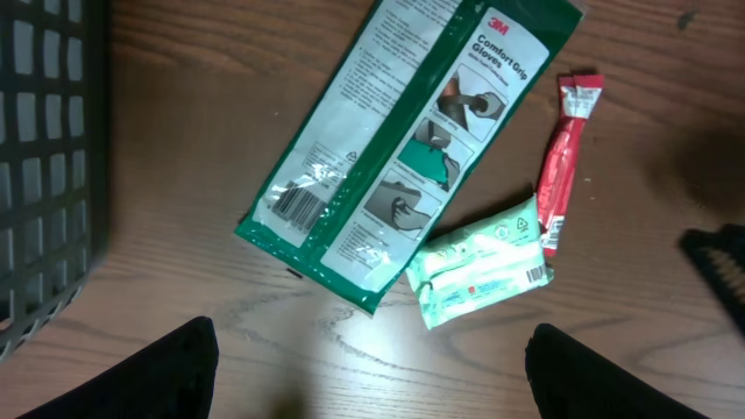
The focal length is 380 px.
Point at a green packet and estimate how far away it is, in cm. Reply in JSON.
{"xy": [446, 62], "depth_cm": 28.4}
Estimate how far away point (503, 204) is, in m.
0.330
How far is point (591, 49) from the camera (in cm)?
30.4
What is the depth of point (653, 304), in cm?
36.0
